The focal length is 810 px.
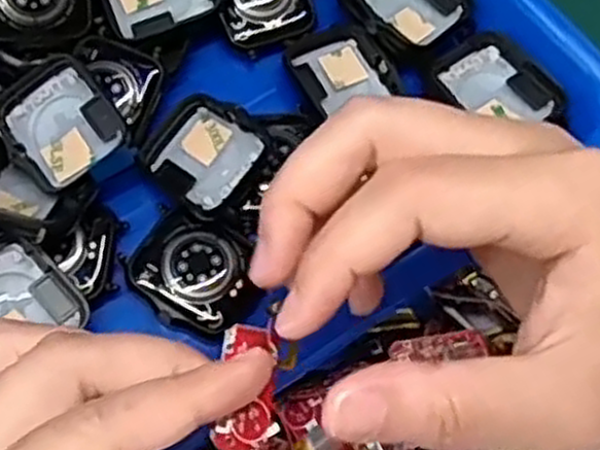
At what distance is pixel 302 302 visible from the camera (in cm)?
18.2

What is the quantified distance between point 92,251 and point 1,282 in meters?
0.03

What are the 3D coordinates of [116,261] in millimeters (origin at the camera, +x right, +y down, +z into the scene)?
(-61, 12, 268)

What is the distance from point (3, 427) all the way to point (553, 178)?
0.13 m

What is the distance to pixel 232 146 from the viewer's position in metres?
0.28

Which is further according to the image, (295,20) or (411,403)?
(295,20)

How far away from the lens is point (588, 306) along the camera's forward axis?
189 mm

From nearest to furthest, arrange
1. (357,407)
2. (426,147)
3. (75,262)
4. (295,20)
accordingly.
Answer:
1. (357,407)
2. (426,147)
3. (75,262)
4. (295,20)

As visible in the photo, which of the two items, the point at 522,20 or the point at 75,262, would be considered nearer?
the point at 75,262

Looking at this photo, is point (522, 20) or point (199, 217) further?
point (522, 20)

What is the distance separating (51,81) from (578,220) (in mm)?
178

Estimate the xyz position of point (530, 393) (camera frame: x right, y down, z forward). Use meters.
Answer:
(0.049, 0.036, 0.183)

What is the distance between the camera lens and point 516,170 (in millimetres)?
183

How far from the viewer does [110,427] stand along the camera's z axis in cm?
16.4

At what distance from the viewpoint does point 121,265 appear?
0.27 m

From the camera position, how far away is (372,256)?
180 mm

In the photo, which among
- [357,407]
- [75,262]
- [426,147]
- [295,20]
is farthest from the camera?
[295,20]

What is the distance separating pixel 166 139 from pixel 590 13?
0.653 feet

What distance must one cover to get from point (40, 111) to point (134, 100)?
0.107ft

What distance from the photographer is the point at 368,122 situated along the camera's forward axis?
19.7cm

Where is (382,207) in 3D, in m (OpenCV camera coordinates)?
(0.017, -0.004, 0.178)

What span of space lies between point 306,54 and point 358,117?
116mm

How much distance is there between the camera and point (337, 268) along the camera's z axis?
180mm
